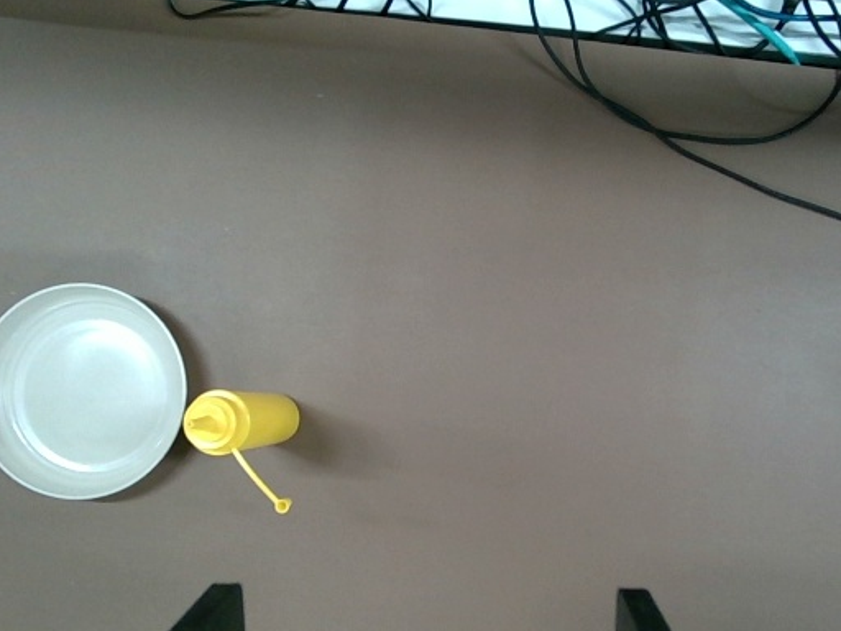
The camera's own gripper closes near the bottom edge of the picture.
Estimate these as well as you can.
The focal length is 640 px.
how far to the yellow squeeze bottle @ (227, 421) from the fingertips
33.4cm
